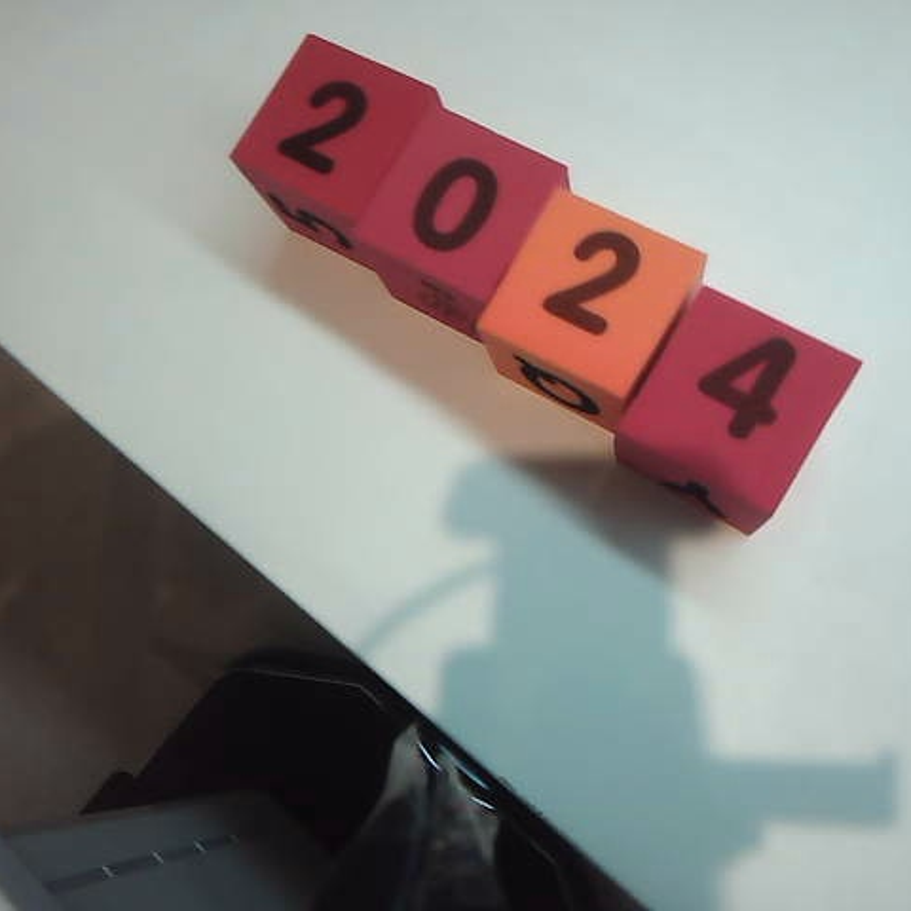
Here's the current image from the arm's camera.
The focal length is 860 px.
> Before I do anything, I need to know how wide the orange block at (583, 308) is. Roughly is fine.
5 centimeters
